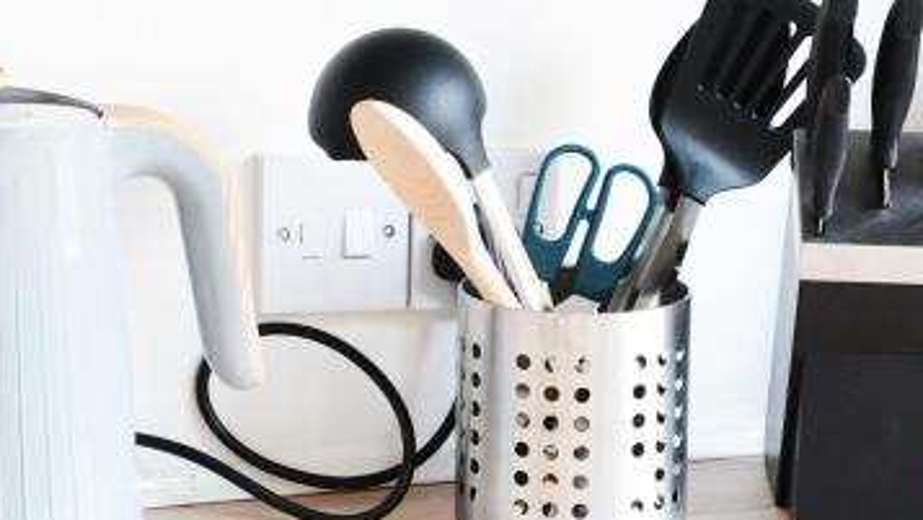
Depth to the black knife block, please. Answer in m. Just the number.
1.50
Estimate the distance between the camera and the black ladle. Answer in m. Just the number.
1.46
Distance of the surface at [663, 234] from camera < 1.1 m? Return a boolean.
false
